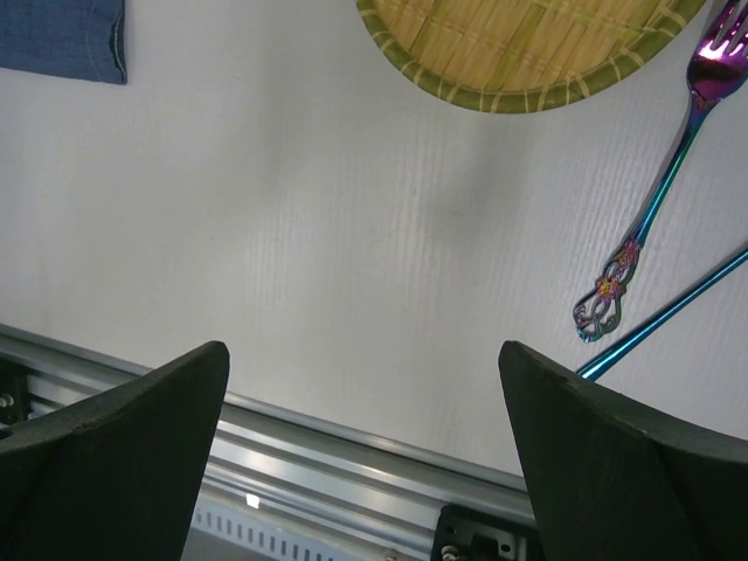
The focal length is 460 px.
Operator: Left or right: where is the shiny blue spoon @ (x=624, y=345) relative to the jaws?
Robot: right
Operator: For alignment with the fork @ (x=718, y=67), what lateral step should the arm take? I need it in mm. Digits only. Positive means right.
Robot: 169
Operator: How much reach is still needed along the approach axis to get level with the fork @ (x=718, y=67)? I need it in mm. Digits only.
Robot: 139
